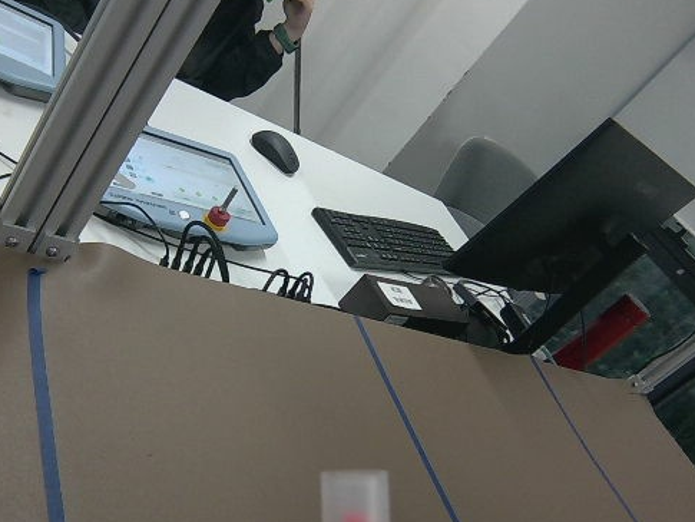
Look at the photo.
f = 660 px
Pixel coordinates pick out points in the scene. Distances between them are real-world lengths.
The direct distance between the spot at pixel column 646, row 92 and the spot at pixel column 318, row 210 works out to 75.9 in.
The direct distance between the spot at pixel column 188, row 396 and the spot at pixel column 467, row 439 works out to 14.8 in.
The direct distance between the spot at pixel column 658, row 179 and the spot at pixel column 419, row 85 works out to 55.3 in.
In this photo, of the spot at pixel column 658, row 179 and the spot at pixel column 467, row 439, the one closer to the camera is the spot at pixel column 467, row 439.
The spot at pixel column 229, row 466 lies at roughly 20.2 in from the camera.
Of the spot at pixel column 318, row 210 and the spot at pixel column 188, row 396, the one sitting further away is the spot at pixel column 318, row 210.
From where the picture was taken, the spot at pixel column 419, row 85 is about 95.3 in away.
